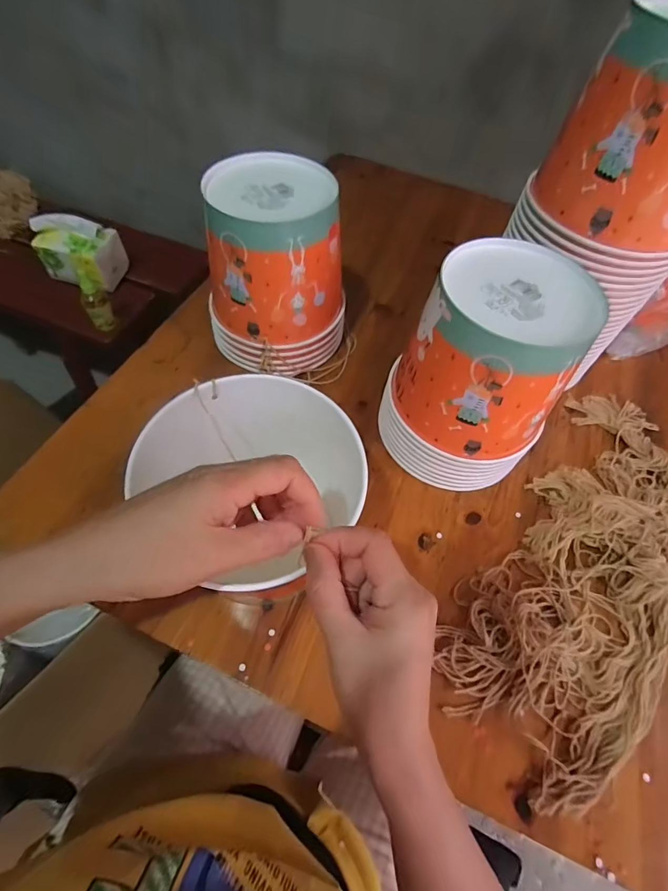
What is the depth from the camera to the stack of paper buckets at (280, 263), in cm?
46.6
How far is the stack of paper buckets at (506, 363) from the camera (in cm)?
40.3
